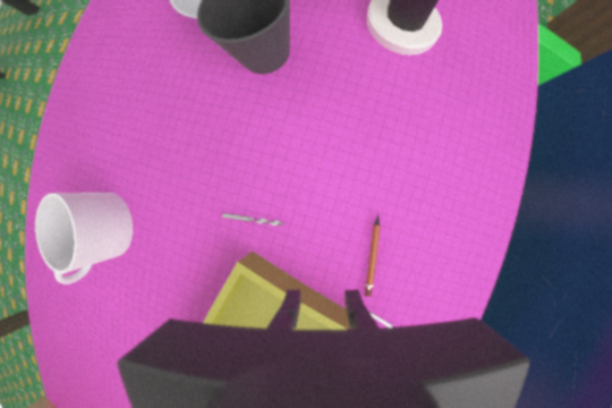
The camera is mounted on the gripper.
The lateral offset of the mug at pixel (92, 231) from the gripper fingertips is 247 millimeters to the left.
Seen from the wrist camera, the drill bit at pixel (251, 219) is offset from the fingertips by 77 millimeters to the left.
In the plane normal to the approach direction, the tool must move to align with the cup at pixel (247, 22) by 83 millimeters to the left and 251 millimeters up.
